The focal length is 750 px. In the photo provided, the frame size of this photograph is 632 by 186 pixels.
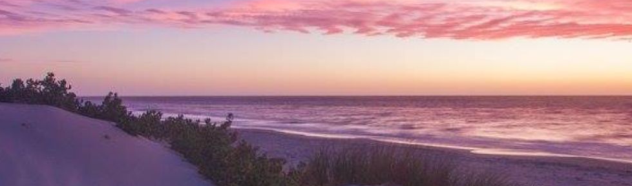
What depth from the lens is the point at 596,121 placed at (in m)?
48.4

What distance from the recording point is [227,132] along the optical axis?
6.51m

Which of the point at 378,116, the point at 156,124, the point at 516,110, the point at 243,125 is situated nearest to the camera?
the point at 156,124

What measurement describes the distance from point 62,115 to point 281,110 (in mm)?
69583

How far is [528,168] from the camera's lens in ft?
60.4

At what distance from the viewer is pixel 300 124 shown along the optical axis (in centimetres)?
4298

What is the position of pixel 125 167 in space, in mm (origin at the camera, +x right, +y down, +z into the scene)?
(-1156, 460, 4810)

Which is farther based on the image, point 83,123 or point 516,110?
point 516,110

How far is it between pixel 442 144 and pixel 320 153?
1825 cm

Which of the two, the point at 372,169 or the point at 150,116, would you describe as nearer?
the point at 150,116

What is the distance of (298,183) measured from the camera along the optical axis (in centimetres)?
492

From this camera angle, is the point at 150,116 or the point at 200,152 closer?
the point at 200,152

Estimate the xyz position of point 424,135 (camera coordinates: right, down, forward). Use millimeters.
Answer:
(4868, 1934, 33472)

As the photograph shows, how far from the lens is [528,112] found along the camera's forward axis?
67.2 m

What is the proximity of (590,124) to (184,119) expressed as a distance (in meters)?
41.1

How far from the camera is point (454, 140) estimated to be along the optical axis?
101 feet

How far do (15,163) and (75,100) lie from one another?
231 cm

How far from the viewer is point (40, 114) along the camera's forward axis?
5.46m

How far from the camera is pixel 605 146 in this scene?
2729 cm

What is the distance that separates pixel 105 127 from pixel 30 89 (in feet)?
3.40

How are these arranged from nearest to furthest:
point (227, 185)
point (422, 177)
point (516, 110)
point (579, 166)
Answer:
point (227, 185) < point (422, 177) < point (579, 166) < point (516, 110)

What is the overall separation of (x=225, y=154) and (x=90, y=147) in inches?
32.6

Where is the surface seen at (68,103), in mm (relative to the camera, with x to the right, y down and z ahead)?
(-1986, 84, 6449)
